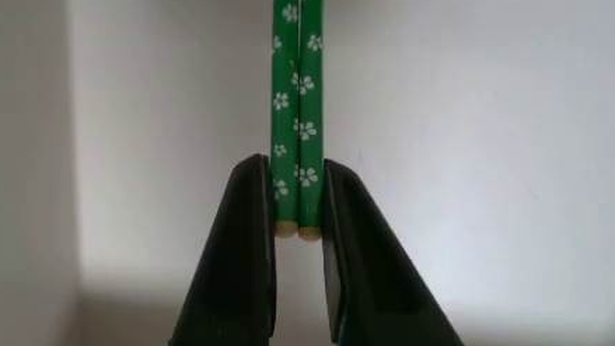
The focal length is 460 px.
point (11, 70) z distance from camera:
17 cm.
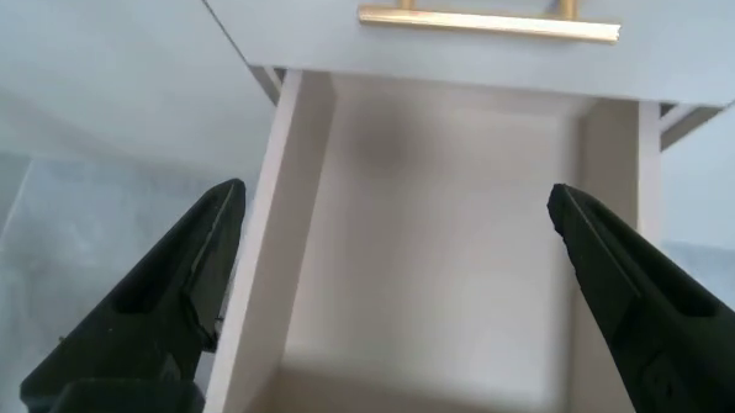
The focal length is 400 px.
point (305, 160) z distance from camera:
45 cm.
